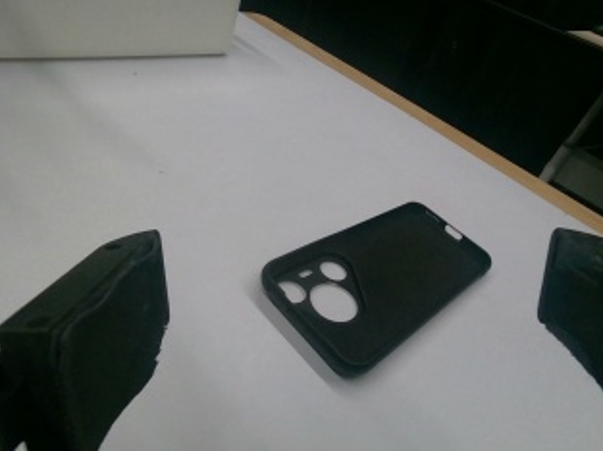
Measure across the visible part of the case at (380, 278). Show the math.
Actual size ~ 8.0 cm
Opposite edges: (341, 232), (419, 325)
Size in the image = sqrt((419 - 341)**2 + (325 - 232)**2) = 121 px
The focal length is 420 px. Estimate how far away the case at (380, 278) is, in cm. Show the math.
Distance = focal length * actual size / size in the image = 420 * 8.0 / 121 = 27.8 cm
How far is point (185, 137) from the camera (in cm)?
33.0
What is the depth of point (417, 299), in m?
0.26
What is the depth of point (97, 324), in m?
0.07
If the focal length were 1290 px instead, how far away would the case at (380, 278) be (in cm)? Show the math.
Distance = focal length * actual size / size in the image = 1290 * 8.0 / 121 = 85.3 cm
